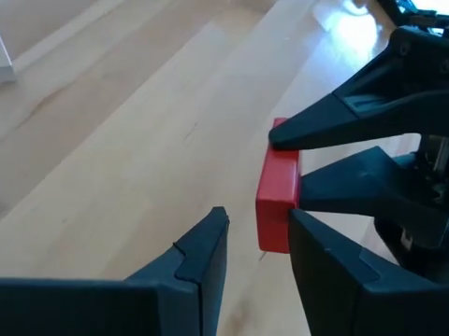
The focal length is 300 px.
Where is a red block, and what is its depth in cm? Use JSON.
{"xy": [277, 196], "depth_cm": 11.4}
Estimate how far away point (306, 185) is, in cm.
16.0
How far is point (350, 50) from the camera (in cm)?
56.0
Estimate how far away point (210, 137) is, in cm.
37.2
